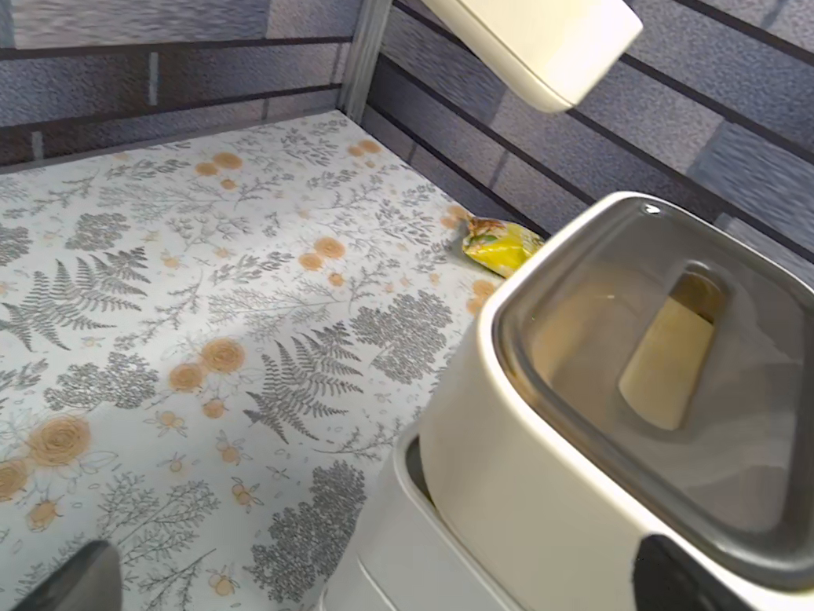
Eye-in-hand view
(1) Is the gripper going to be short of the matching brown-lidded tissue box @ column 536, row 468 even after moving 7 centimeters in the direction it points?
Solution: No
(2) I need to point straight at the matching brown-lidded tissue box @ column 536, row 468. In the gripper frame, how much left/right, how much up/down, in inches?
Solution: Right 1.8 inches and down 1.0 inches
